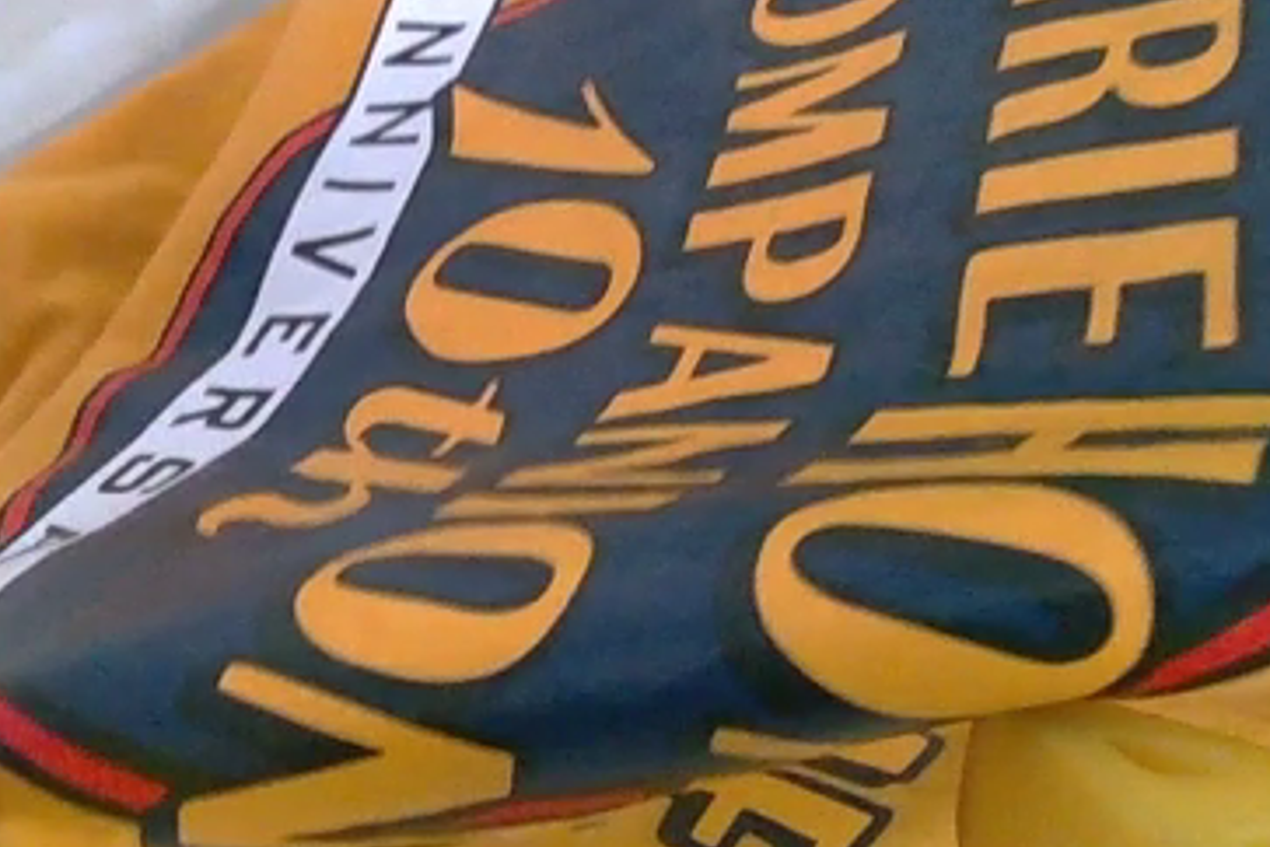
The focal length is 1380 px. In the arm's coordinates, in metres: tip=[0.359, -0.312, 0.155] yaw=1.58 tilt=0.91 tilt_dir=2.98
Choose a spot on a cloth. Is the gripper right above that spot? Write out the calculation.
Cloth: pixel (659, 600)
Where the gripper would land: (471, 755)
Gap right in the picture ≈ 0.011 m
Gap up in the picture ≈ 0.009 m
Picture right, in the arm's axes = (cos(yaw), sin(yaw)) = (cos(1.58), sin(1.58)) = (-0.009, 1.000)
Picture up, in the arm's axes = (-sin(yaw), cos(yaw)) = (-1.000, -0.009)
Move = gap right × picture right + gap up × picture up = 0.011 × (-0.009, 1.000) + 0.009 × (-1.000, -0.009) = (-0.009, 0.011) m
Goal = tip + move = (0.359, -0.312) + (-0.009, 0.011) = (0.350, -0.301) m
Distance to move = √((-0.009)² + 0.011²) = 0.014 m
Lined up (within 0.02 m)? 0.014 < 0.02, so yes
